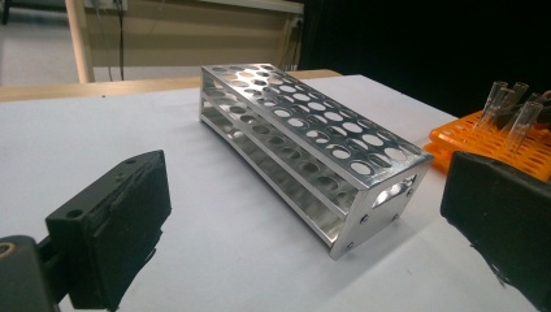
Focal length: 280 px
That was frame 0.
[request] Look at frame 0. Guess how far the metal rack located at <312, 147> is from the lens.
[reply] 0.214 m.
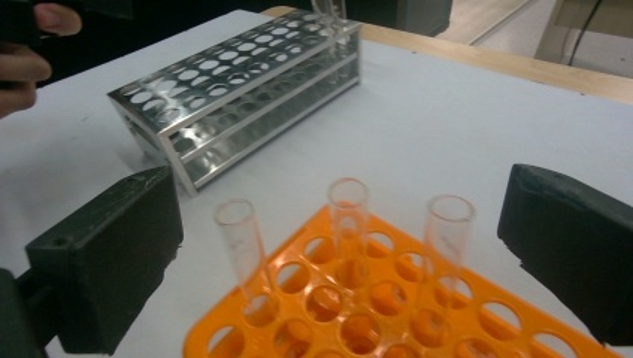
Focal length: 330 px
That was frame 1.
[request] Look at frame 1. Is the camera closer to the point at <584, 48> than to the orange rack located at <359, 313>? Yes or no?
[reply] No.
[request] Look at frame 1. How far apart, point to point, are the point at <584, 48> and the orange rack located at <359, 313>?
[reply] 2.298 m.
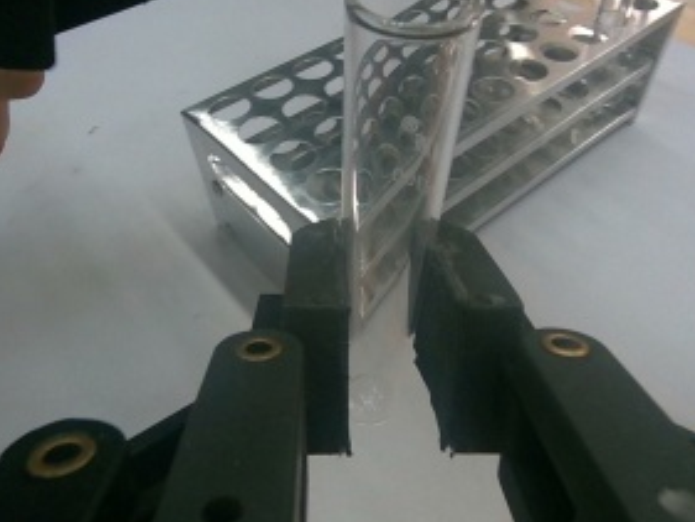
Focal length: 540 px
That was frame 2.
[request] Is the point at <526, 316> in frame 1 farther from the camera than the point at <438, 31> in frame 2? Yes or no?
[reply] Yes.
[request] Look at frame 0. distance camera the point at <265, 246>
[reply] 0.218 m.
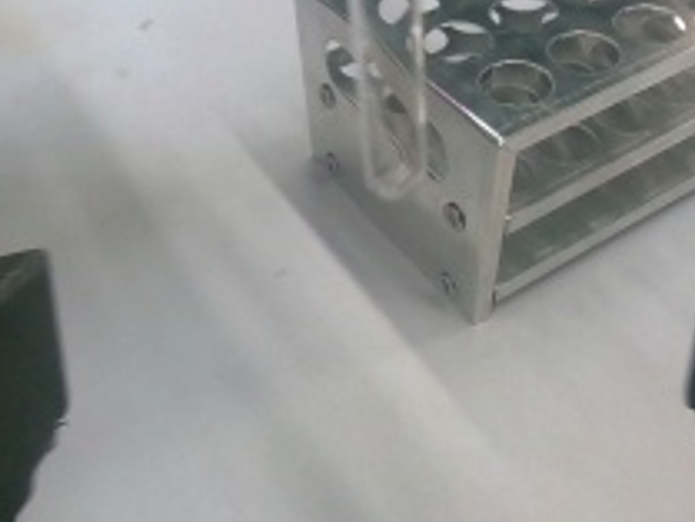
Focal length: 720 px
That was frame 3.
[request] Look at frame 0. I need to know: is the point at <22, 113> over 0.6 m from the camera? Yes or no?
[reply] No.
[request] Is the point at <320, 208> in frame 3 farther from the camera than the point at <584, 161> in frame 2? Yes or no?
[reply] No.
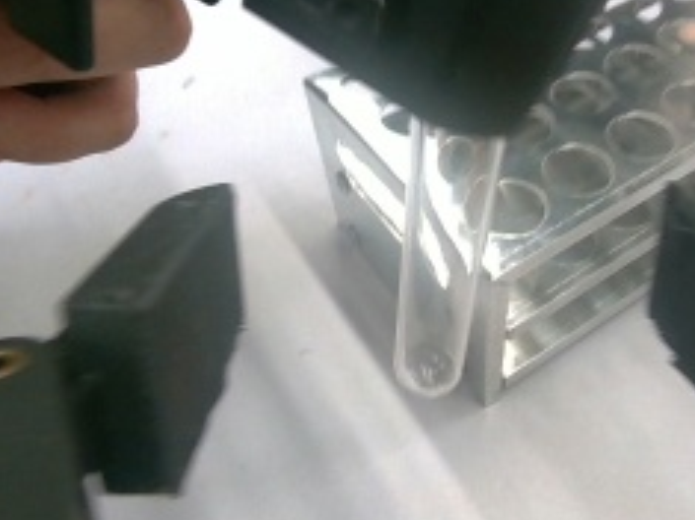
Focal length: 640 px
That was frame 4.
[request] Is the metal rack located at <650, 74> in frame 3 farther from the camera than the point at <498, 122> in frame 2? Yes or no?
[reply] No.
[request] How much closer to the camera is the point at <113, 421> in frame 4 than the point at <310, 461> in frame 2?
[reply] 0.133 m.
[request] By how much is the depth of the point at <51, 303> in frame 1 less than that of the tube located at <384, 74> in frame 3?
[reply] 0.148 m.
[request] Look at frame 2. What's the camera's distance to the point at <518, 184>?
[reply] 0.285 m.
